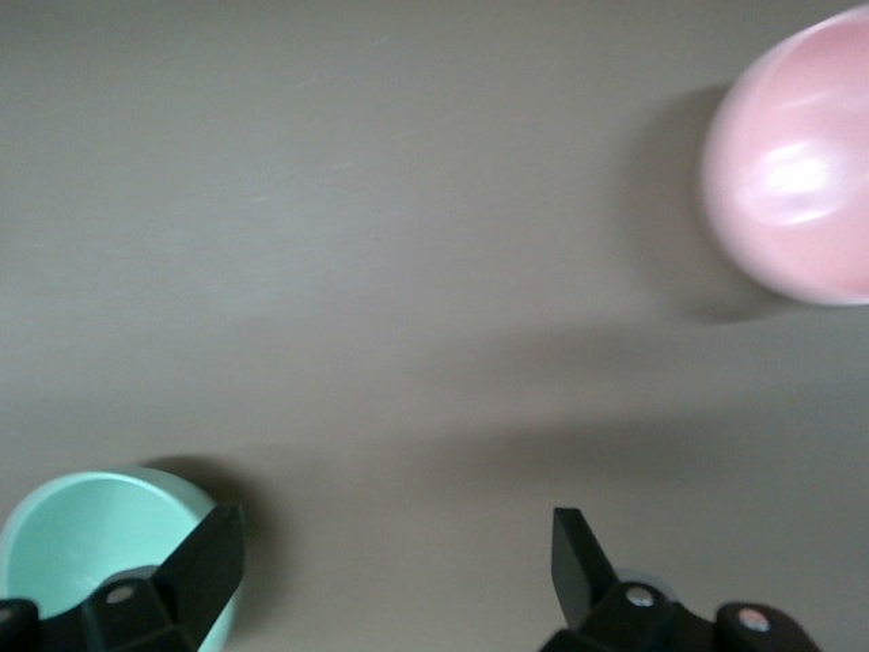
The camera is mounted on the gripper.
How much do the fingers need to go left or right to get in line with the green bowl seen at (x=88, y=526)? Answer in a sentence. It's 205 millimetres left.
In gripper-forward terms, how far away is the green bowl from the tips? Tell me briefly. 154 millimetres or so.
